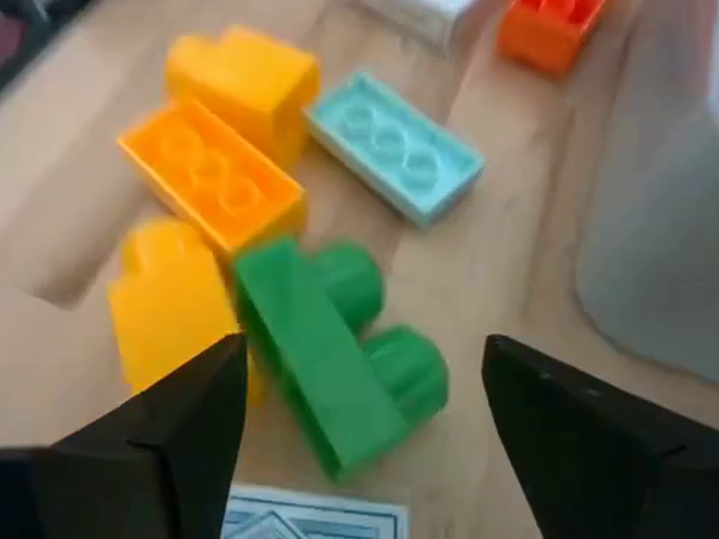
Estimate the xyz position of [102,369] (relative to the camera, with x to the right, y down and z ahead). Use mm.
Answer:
(-81, 31, 145)

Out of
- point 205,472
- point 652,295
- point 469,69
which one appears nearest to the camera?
point 205,472

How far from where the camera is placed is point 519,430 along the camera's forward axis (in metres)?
0.092

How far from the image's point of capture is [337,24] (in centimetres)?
22.3

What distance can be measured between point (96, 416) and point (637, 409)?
138mm

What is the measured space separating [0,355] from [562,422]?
6.37 inches

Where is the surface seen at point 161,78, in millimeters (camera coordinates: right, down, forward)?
(-87, -84, 205)

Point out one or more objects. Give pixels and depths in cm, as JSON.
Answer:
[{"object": "green block", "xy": [343, 360], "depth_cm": 11.9}, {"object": "pale teal block", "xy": [393, 142], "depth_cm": 17.7}, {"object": "orange block", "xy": [208, 172], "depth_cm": 15.5}]

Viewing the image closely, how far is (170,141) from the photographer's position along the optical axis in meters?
0.158

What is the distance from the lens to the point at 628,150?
147mm

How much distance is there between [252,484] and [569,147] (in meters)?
0.166

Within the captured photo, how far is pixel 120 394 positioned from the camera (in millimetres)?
142

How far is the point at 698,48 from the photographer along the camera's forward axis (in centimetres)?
11.1

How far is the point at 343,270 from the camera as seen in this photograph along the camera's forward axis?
136 millimetres

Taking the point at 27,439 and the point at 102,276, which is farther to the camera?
the point at 102,276

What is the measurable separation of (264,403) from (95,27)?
0.198 m

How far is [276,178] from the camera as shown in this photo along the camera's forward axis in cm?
15.2

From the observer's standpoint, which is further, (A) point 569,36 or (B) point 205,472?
(A) point 569,36
